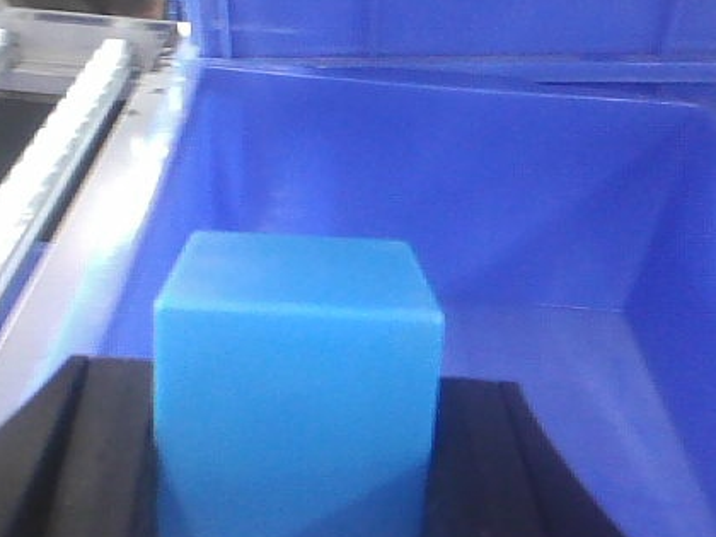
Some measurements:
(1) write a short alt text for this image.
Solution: a gripper holding a light blue block over a blue bin.
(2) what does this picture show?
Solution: a light blue block sits between dark gripper fingers, with the inside of a darker blue bin behind it and some metal framing off to the left.
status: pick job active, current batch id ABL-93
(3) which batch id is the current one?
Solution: it's ABL-93
(4) How far does the camera sit from the point at (377, 161) (centimeters)?
Solution: roughly 57.9 centimeters
(5) How much distance separates the camera from the point at (183, 307) (centimeters)?
Solution: roughly 9.6 centimeters
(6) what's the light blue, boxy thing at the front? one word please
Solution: block
